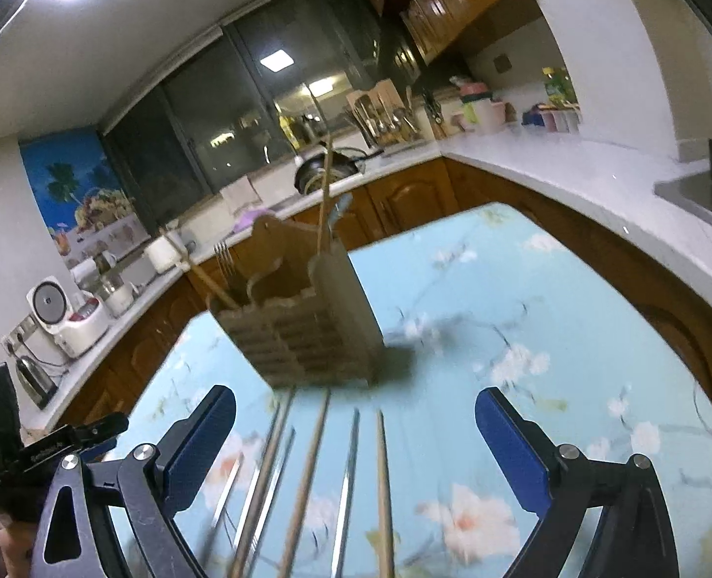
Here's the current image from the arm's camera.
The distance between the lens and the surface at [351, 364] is 28 centimetres.
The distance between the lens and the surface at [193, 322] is 70 centimetres.
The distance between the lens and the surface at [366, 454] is 22 centimetres.
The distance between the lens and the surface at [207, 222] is 190 centimetres.
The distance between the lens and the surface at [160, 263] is 162 centimetres.
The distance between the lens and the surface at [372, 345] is 31 centimetres.
